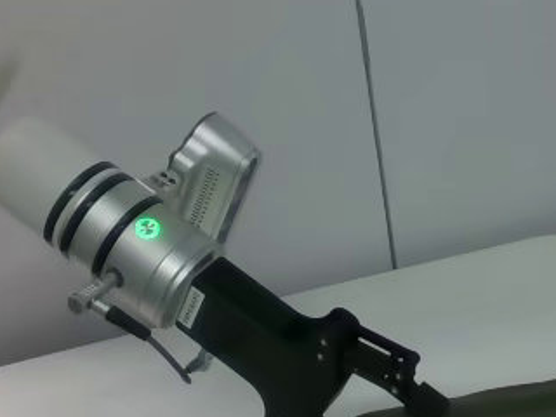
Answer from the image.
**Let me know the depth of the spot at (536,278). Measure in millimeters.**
857 mm

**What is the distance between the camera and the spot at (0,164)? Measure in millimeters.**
577 mm

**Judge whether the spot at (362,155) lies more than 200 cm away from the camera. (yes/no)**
no

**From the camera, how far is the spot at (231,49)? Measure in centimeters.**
87.0 cm

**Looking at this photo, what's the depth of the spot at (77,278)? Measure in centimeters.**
91.7 cm

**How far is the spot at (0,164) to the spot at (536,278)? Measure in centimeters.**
46.4 cm

